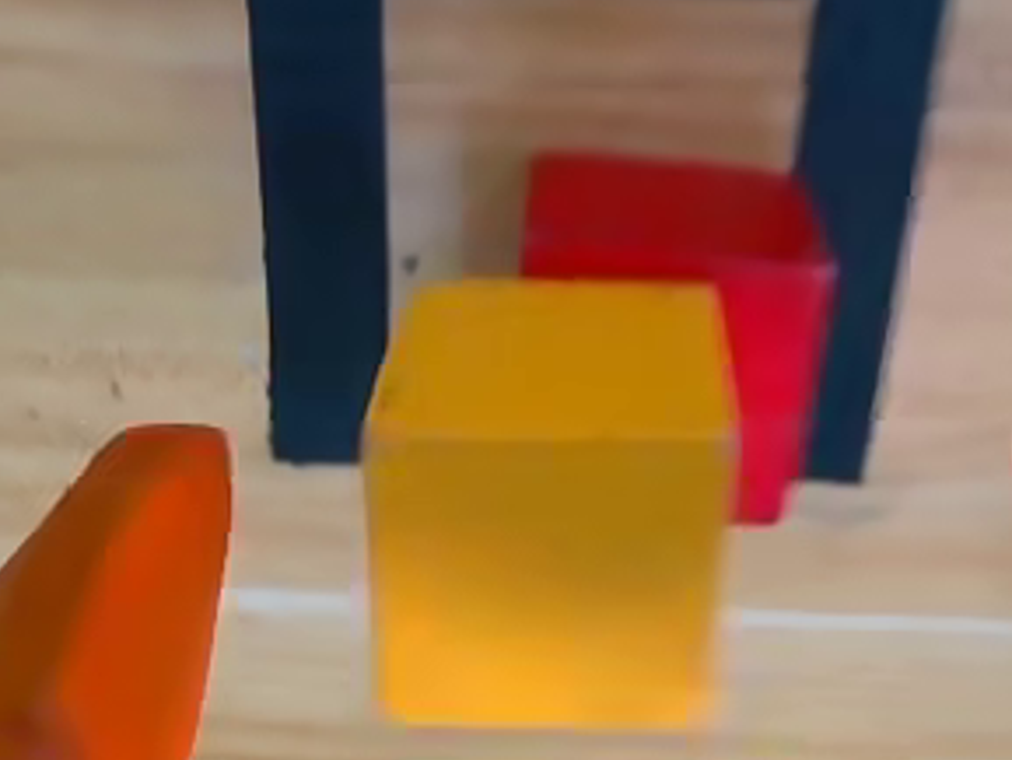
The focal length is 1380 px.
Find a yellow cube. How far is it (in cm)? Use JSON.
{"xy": [555, 418], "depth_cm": 14.5}
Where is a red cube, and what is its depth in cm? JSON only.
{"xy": [611, 215], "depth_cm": 18.7}
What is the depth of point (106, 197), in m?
0.214
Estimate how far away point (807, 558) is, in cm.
24.5
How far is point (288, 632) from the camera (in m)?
0.254
